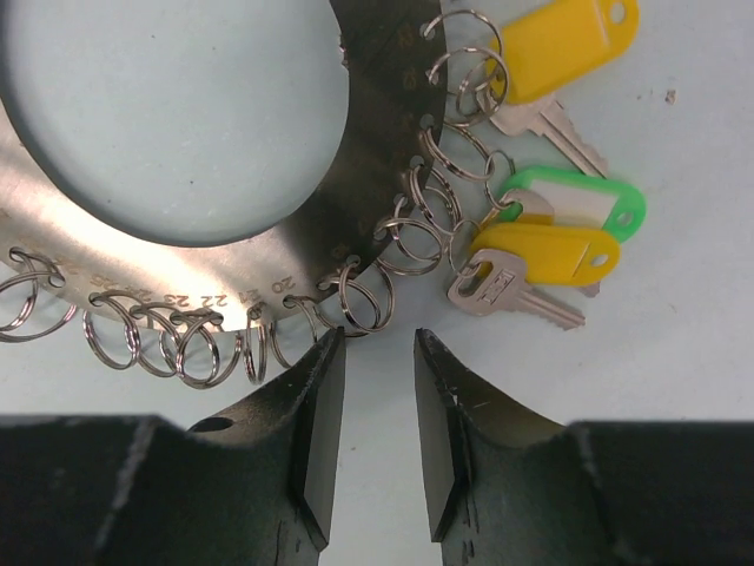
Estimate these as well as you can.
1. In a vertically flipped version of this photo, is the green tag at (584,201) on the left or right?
right
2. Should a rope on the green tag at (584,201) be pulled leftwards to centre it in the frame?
yes
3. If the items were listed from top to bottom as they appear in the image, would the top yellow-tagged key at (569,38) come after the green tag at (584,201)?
no
